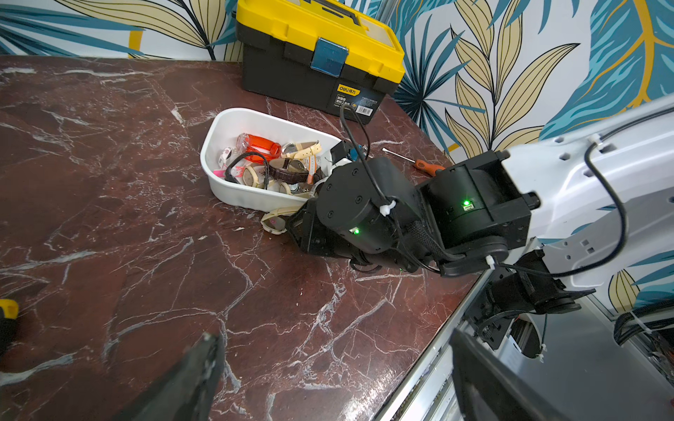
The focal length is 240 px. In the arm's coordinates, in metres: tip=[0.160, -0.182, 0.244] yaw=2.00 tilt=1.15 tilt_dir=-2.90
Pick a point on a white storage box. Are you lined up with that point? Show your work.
White storage box: at (233, 193)
Where the gripper would land, going straight down: (255, 379)
Gap right in the picture ≈ -0.077 m
Gap up in the picture ≈ 0.199 m
Picture right, in the arm's axes = (cos(yaw), sin(yaw)) = (cos(2.00), sin(2.00)) = (-0.416, 0.909)
Picture up, in the arm's axes = (-sin(yaw), cos(yaw)) = (-0.909, -0.416)
Move = gap right × picture right + gap up × picture up = -0.077 × (-0.416, 0.909) + 0.199 × (-0.909, -0.416) = (-0.149, -0.153) m
Target = tip + move = (0.160, -0.182) + (-0.149, -0.153) = (0.011, -0.335) m
Length of the move = √((-0.149)² + (-0.153)²) = 0.214 m
Lined up (within 0.02 m)? 0.214 ≥ 0.02, so no
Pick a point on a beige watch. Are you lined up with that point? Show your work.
Beige watch: at (273, 223)
Where the gripper would land, going straight down: (255, 379)
Gap right in the picture ≈ -0.011 m (measured in the arm's xy plane; from this camera angle, the point appears right of the landing spot)
Gap up in the picture ≈ 0.194 m
Picture right, in the arm's axes = (cos(yaw), sin(yaw)) = (cos(2.00), sin(2.00)) = (-0.416, 0.909)
Picture up, in the arm's axes = (-sin(yaw), cos(yaw)) = (-0.909, -0.416)
Move = gap right × picture right + gap up × picture up = -0.011 × (-0.416, 0.909) + 0.194 × (-0.909, -0.416) = (-0.172, -0.091) m
Target = tip + move = (0.160, -0.182) + (-0.172, -0.091) = (-0.012, -0.273) m
Length of the move = √((-0.172)² + (-0.091)²) = 0.195 m
Lined up (within 0.02 m)? 0.195 ≥ 0.02, so no
